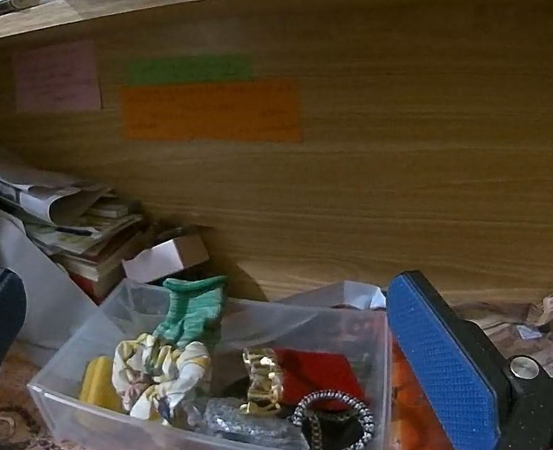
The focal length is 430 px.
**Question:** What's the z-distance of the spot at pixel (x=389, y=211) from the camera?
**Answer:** approx. 438 millimetres

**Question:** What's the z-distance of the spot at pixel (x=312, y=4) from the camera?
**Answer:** approx. 294 millimetres

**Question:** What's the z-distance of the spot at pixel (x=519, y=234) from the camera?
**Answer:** approx. 409 millimetres

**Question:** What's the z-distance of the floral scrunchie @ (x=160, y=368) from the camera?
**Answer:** approx. 315 millimetres

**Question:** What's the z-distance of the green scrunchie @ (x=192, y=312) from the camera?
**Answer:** approx. 372 millimetres

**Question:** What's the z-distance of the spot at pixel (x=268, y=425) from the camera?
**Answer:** approx. 259 millimetres

